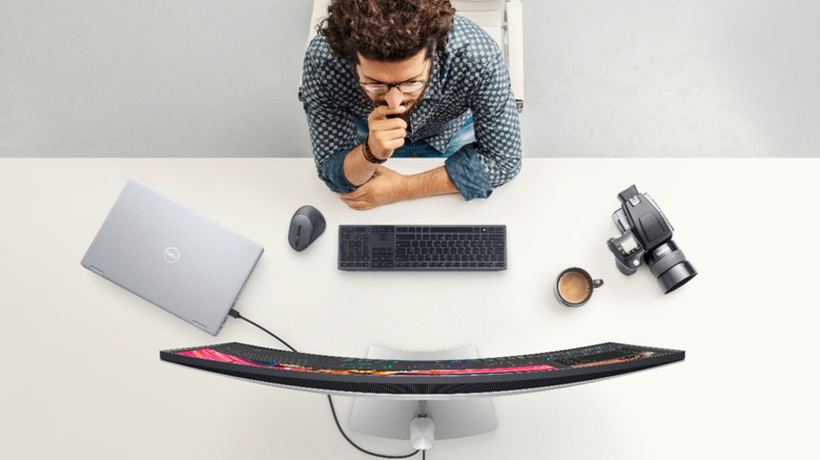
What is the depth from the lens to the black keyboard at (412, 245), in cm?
130.9
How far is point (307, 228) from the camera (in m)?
1.308
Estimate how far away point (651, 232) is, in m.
1.224
